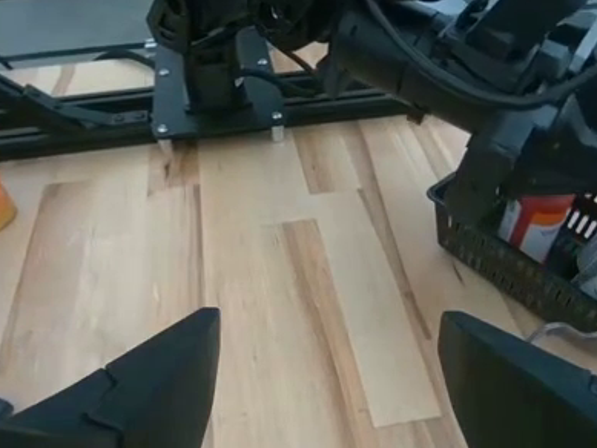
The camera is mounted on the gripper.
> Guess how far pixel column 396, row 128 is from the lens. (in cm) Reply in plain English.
49.4 centimeters, roughly.
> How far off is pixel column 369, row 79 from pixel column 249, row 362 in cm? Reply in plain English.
~19.3 centimeters
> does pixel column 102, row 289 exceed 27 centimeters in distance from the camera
Yes
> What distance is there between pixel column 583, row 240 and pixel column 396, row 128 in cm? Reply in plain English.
Straight line: 20.0 centimeters.
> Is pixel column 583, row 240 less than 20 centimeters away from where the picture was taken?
No
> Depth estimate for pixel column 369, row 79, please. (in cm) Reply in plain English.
31.0 centimeters or so.
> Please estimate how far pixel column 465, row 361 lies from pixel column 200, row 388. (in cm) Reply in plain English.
Best guess: 4.9 centimeters.
